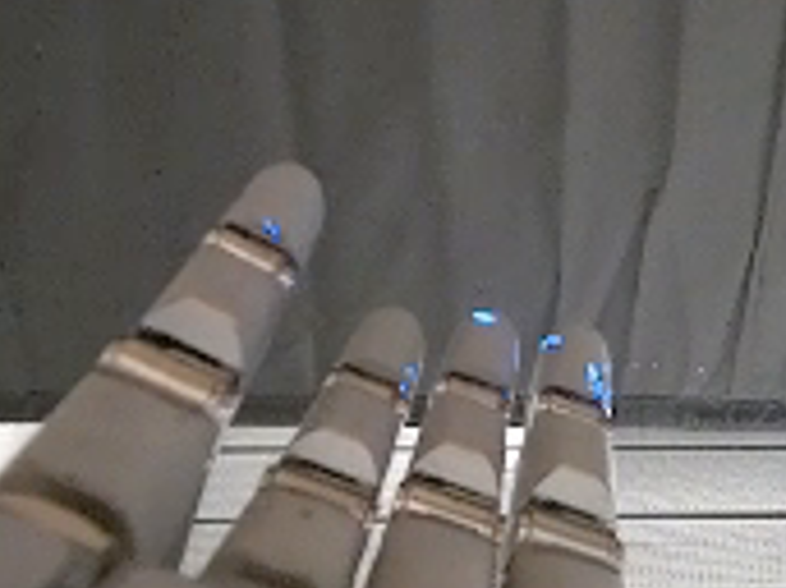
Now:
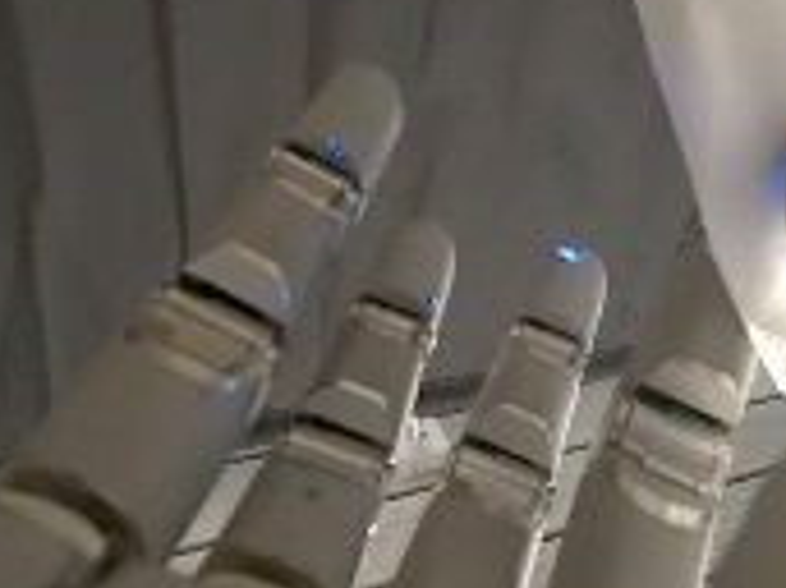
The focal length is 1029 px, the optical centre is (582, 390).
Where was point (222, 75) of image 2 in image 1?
out of view
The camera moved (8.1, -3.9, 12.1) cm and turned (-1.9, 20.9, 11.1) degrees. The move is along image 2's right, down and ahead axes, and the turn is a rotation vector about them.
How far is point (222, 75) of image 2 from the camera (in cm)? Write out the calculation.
In image 1: out of view, so can't triangulate
Depth: about 66.8 cm
